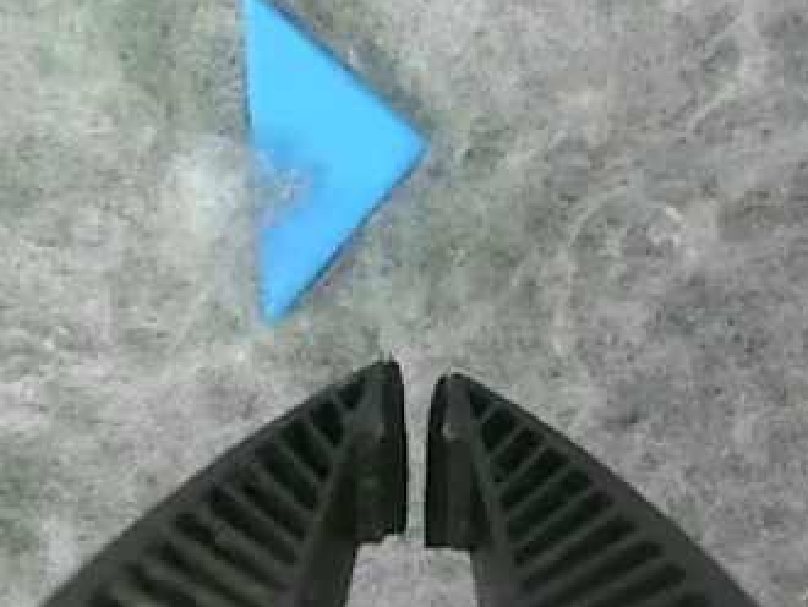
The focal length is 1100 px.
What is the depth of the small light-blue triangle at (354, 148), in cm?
15.7
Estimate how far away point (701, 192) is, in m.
0.164
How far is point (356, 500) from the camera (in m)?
0.119
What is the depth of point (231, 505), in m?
0.106
